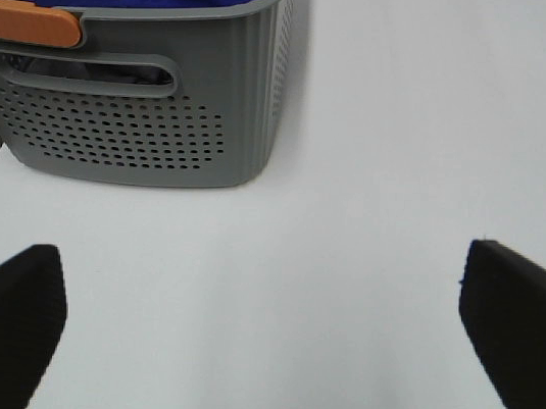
<question>tool tip to the orange grip, in tool frame
In centimeters, please. Roughly is fine. Answer in JSON. Count right and up and forward as positive.</question>
<answer>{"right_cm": -14, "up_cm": 4, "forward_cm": 20}</answer>
<question>What's the approach distance from the fingertips to the grey perforated basket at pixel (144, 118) (centimeters)? Roughly is fine. Answer in JSON.</question>
<answer>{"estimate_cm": 24}</answer>
<question>Looking at the image, is the grey perforated basket situated on the gripper's left or right? Answer in JSON.</question>
<answer>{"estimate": "left"}</answer>
